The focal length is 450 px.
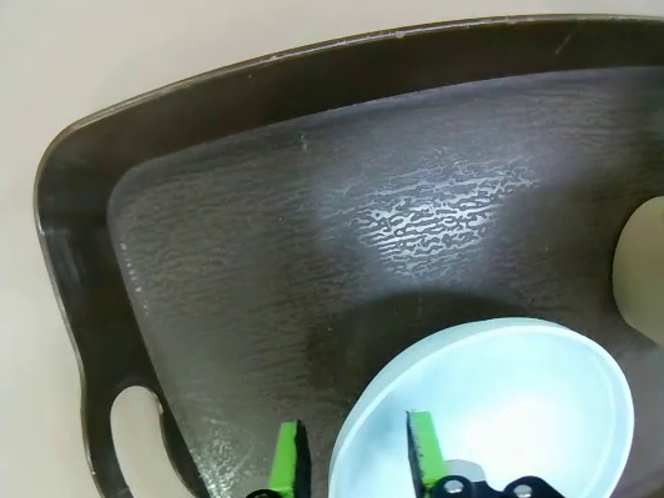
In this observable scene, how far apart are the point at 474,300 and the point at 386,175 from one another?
6.5 cm

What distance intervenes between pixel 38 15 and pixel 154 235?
0.110 meters

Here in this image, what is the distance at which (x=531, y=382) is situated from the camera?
14.7cm

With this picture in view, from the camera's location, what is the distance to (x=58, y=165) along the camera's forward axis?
146 mm

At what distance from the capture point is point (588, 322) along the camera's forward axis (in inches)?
7.72

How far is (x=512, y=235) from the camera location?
0.182 m

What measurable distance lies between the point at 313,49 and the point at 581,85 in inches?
4.80

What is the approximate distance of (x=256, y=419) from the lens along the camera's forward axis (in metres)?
0.179

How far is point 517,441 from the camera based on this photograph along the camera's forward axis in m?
0.154

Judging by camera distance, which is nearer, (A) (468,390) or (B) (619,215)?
(A) (468,390)

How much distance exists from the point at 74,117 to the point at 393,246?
0.447 feet

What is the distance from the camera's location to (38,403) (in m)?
0.165

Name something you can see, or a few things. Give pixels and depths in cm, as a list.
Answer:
- bowl (508, 431): 15.3 cm

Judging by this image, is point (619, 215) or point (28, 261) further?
point (619, 215)

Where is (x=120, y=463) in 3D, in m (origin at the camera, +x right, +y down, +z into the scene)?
(-0.097, 0.096, 0.174)

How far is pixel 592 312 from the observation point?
19.6cm

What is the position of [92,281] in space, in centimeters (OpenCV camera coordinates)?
(-9.4, 1.2, 16.1)
